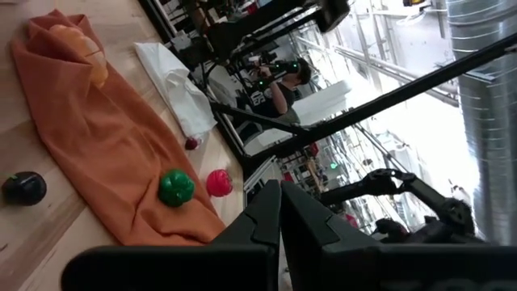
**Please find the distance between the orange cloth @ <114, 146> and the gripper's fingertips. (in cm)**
26.7 cm

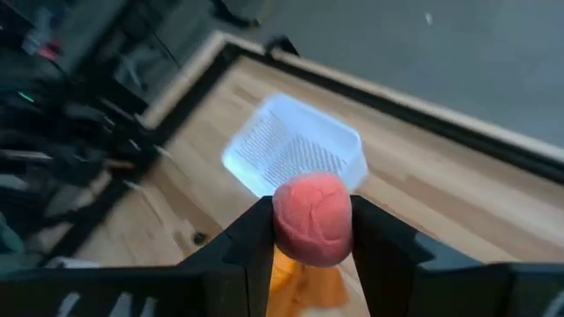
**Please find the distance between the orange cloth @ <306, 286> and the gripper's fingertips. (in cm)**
31.9 cm

